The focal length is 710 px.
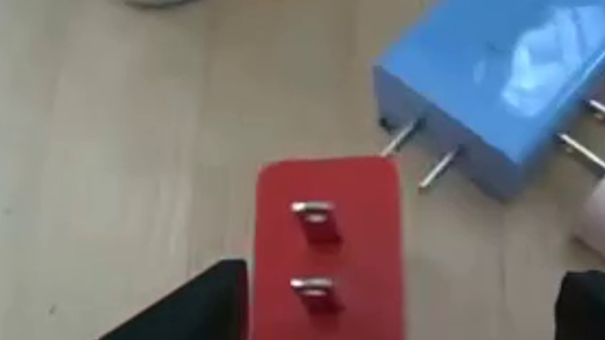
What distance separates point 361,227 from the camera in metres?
0.131

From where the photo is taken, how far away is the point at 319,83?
20.8 centimetres

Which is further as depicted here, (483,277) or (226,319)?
(483,277)

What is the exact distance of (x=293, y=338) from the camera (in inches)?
4.88

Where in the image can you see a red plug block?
[326, 312]

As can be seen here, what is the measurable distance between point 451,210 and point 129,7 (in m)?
0.124

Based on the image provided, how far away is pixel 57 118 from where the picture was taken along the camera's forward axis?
0.718 ft

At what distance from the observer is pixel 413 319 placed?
0.174 m

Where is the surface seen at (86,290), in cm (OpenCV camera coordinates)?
(-5.8, 3.2, 19.3)

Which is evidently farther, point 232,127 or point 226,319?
point 232,127

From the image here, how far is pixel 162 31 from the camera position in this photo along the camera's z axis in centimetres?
22.6

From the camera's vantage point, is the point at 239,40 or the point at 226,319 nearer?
the point at 226,319

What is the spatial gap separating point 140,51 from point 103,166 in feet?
0.131

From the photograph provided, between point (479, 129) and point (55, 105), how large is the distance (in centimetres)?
13.0

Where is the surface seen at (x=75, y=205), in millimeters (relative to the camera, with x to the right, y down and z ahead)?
(-64, 10, 205)

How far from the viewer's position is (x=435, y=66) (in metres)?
0.172

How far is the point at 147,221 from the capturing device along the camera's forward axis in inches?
7.83
